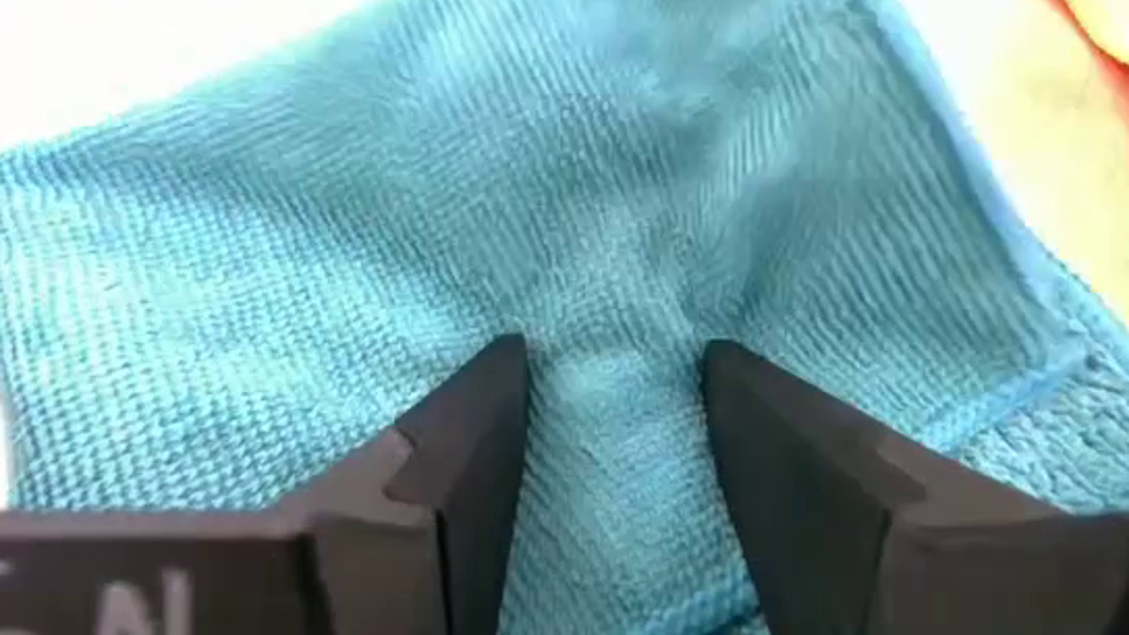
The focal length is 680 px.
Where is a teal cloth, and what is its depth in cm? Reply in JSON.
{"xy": [613, 150], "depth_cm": 12.1}
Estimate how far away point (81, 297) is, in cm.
10.2
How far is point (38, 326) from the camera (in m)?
0.099
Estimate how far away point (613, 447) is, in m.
0.107
